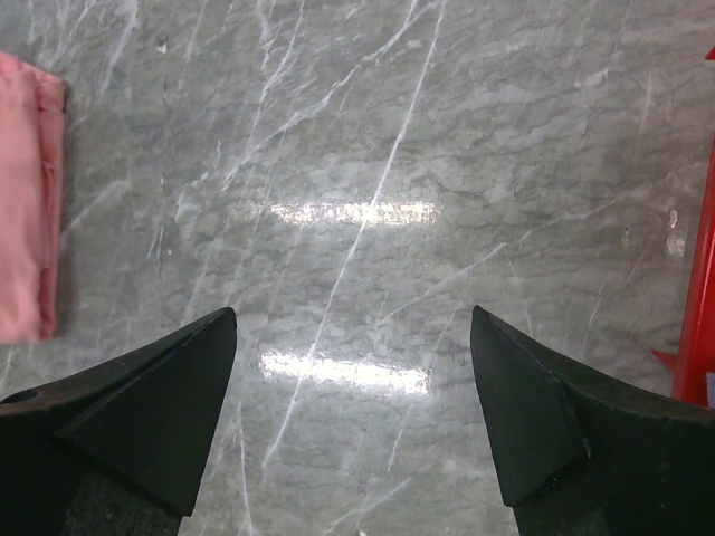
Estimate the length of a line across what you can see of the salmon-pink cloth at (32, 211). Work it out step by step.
Real size: about 22.9 cm
Edge pixels: (32, 67), (32, 341)
Size in pixels = 341 - 67 = 274 px
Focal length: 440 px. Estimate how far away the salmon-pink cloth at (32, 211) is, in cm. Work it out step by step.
Depth = focal length * real size / size in pixels = 440 * 22.9 / 274 = 36.8 cm
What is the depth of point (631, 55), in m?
0.227
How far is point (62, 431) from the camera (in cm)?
6.5
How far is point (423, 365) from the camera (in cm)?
26.8
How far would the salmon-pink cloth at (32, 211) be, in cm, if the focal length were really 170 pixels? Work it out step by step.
Depth = focal length * real size / size in pixels = 170 * 22.9 / 274 = 14.2 cm
